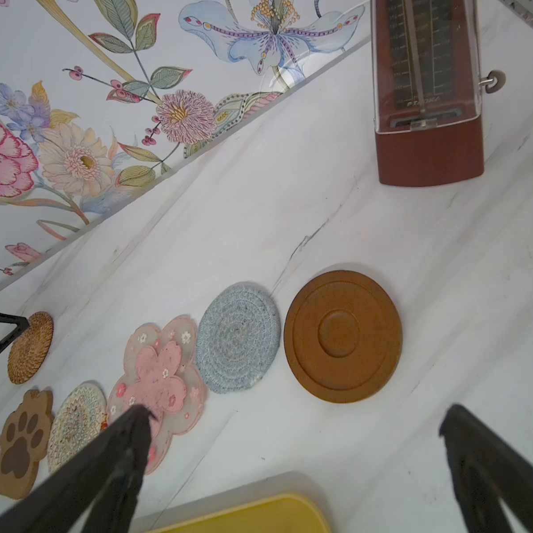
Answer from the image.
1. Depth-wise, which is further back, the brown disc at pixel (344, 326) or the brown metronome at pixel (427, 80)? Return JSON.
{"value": "brown disc"}
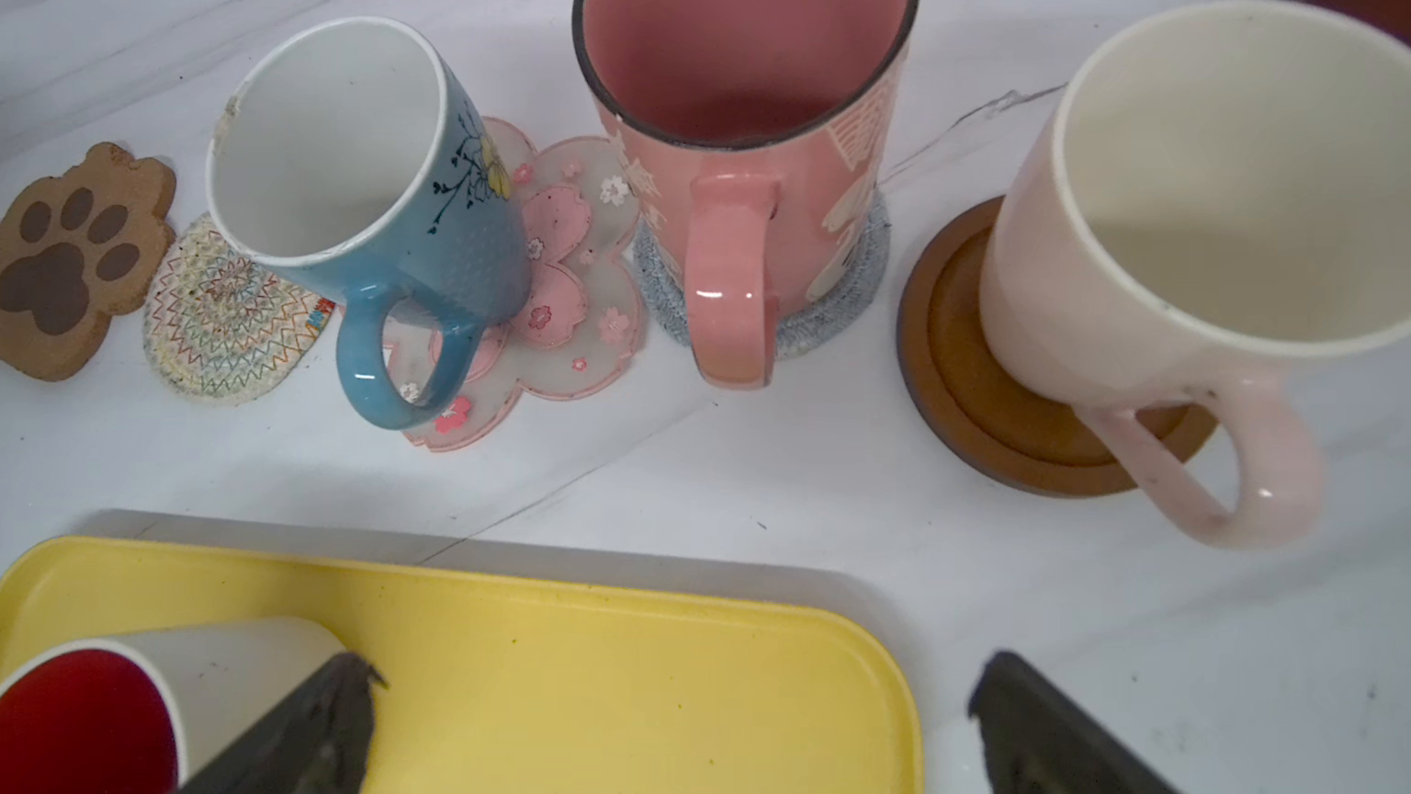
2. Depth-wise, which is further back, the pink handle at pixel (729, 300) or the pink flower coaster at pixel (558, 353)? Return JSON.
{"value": "pink flower coaster"}
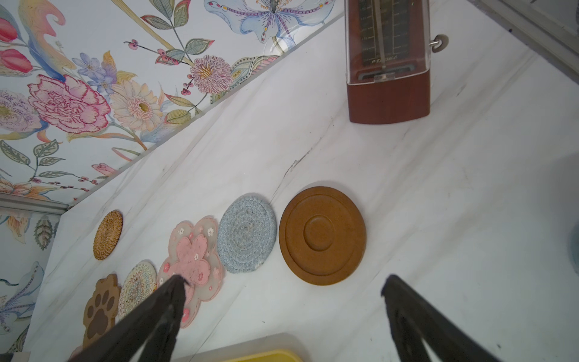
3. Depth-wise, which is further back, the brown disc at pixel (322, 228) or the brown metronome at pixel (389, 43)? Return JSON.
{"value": "brown disc"}
